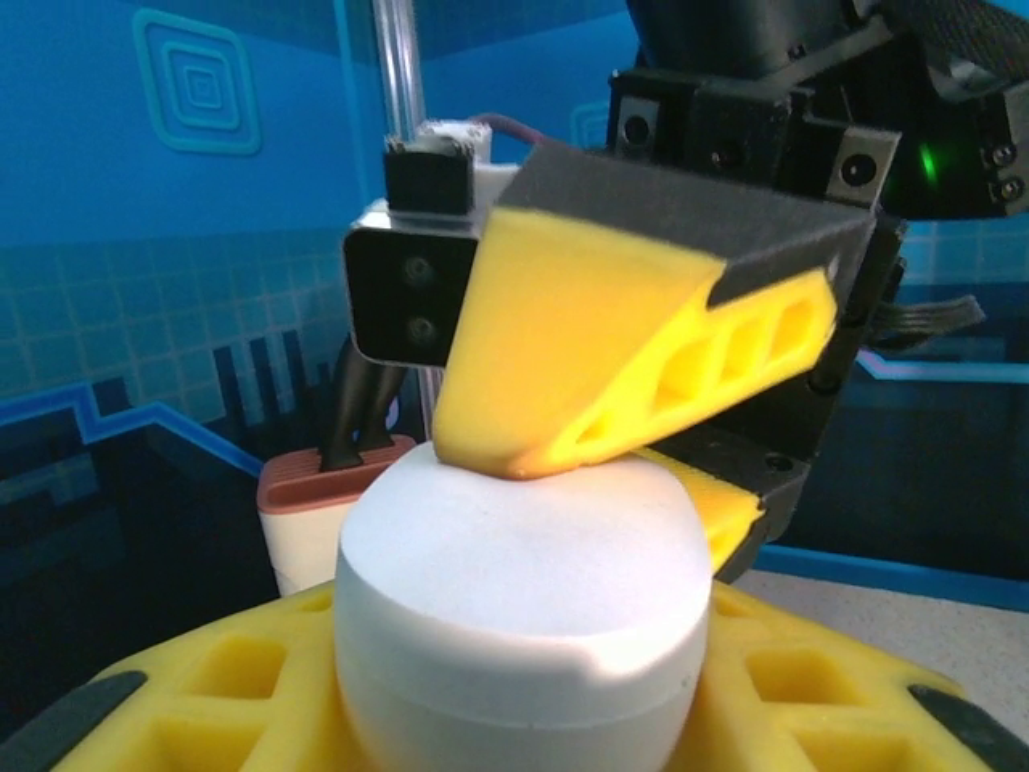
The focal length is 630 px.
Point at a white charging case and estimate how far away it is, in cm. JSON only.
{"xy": [523, 620], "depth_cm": 5.5}
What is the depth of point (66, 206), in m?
0.482
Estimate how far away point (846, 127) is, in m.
0.116
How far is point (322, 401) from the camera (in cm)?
72.4
